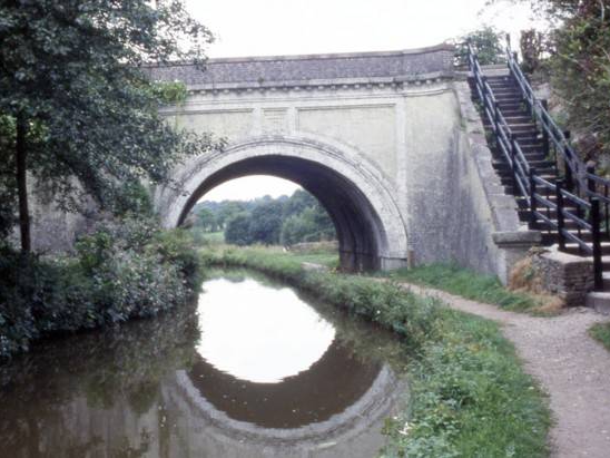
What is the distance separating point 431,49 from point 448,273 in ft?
17.5

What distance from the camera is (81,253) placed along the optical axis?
458 inches

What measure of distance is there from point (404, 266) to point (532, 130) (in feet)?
14.2

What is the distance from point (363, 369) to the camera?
321 inches

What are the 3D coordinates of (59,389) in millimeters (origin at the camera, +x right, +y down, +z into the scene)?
(-2563, 1673, 7206)

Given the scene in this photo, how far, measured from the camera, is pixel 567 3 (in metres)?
7.16

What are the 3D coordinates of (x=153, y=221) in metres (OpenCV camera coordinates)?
(-3.12, -0.16, 14.20)

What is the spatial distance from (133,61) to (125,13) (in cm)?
123

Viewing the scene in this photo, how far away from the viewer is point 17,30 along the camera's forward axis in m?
6.98

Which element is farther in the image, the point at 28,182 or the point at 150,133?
the point at 28,182

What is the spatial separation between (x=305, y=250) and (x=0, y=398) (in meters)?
28.7

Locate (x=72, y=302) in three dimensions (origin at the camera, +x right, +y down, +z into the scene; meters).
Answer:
(-3.38, 1.07, 10.05)

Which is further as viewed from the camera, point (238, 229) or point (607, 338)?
point (238, 229)

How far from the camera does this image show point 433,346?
6.72 meters

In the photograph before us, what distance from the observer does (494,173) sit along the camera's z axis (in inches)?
488

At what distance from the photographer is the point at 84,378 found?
25.5 ft

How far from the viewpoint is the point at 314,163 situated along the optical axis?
622 inches

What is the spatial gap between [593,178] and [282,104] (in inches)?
337

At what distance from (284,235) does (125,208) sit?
42.6m

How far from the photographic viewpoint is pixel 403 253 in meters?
15.6

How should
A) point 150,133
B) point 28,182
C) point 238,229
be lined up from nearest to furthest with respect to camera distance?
point 150,133
point 28,182
point 238,229

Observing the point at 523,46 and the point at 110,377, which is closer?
the point at 110,377

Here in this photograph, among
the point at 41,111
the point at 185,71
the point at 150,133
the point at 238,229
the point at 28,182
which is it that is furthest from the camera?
the point at 238,229
